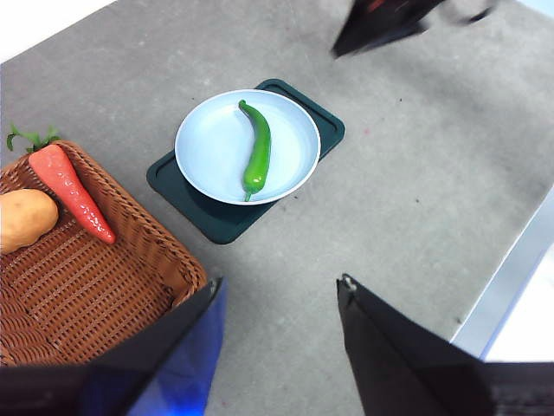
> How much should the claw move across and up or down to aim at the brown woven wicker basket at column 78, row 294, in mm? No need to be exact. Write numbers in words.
Left two hundred thirty-four millimetres and down one hundred seventy-seven millimetres
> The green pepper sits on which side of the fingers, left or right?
Left
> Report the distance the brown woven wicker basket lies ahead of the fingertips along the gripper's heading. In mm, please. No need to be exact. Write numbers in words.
Two hundred seventy-three millimetres
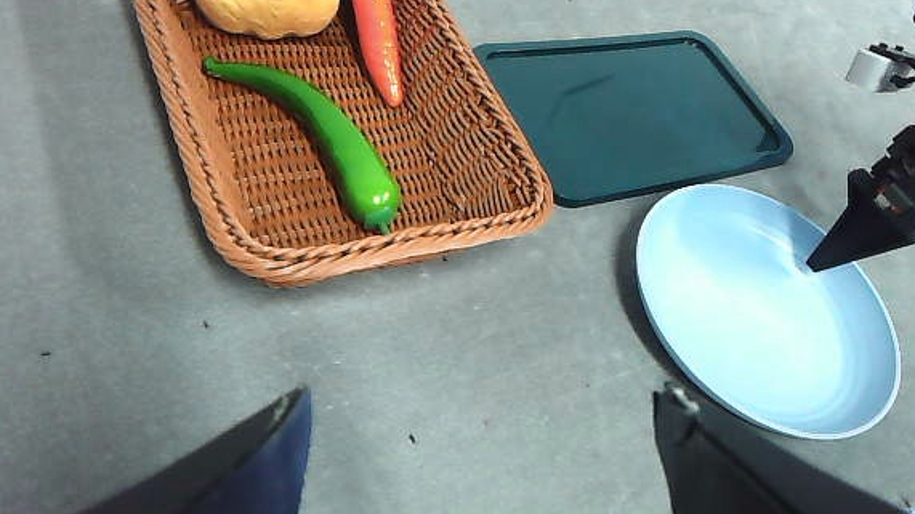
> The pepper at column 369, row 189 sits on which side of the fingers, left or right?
Left
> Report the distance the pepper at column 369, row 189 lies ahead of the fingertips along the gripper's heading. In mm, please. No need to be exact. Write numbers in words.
Two hundred eighty-five millimetres
